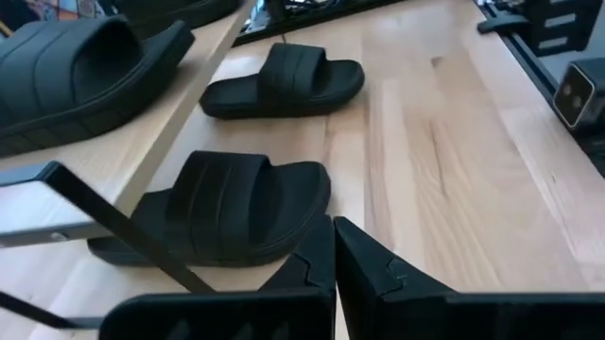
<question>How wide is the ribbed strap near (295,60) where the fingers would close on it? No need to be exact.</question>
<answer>approx. 8 centimetres</answer>
